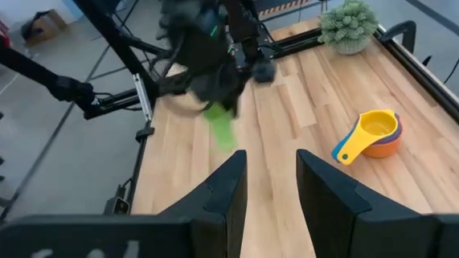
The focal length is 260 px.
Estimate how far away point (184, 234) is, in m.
0.035
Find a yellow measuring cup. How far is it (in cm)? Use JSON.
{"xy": [377, 126], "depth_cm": 49.6}
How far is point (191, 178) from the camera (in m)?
0.613
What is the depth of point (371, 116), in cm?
50.7
